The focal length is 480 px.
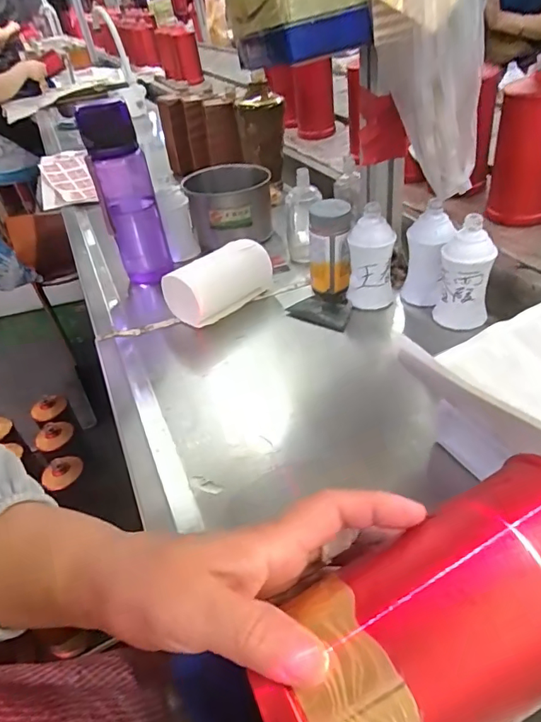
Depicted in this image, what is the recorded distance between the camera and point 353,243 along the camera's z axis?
0.576 meters

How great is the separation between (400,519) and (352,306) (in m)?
0.423

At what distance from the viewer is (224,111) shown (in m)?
0.996

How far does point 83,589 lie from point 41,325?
209.9 centimetres

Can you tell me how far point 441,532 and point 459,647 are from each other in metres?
0.046

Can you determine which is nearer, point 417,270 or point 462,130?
point 462,130

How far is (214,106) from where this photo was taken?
39.48 inches

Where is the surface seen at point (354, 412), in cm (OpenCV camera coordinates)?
(12.3, 7.7, 69.6)

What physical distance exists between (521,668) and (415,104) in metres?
0.474

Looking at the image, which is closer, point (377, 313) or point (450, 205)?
point (377, 313)

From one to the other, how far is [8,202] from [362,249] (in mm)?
2513

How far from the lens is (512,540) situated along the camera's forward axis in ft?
0.626

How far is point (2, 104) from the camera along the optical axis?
2.104 metres

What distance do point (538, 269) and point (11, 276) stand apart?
1292mm

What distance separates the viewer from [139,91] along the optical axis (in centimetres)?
181.0

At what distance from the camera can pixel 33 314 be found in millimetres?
2146

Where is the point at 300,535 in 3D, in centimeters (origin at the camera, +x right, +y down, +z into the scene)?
(1.4, 7.9, 21.2)

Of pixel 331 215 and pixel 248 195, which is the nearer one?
pixel 331 215

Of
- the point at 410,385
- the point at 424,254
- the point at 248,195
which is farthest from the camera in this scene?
the point at 248,195

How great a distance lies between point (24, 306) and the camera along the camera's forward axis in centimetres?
234.3

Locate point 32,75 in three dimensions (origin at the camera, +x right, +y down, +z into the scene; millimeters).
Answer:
(-1042, -1243, 2245)

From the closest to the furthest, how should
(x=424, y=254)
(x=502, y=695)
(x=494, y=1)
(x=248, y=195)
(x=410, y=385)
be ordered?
1. (x=502, y=695)
2. (x=424, y=254)
3. (x=410, y=385)
4. (x=248, y=195)
5. (x=494, y=1)

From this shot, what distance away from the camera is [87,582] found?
0.210 metres
